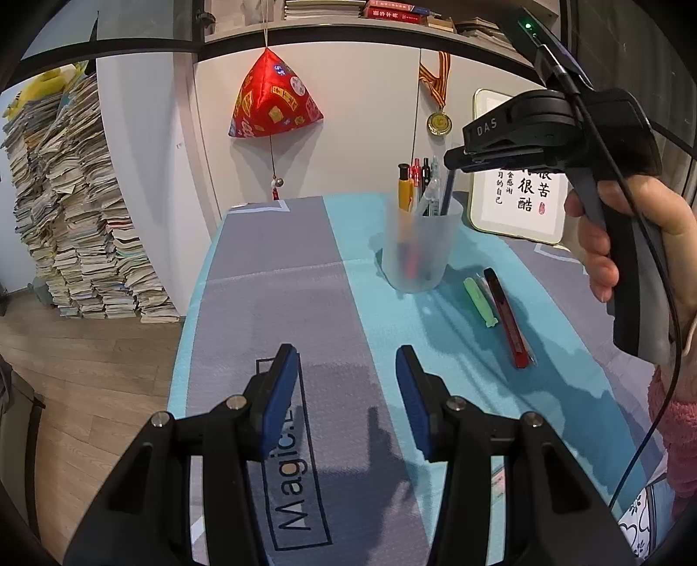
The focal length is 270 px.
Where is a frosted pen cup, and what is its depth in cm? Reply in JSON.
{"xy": [417, 246], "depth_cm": 24.3}
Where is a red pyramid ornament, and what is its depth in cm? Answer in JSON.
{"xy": [274, 102], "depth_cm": 37.1}
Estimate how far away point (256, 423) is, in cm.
7.0
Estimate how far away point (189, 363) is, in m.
0.211
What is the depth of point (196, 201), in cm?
55.1
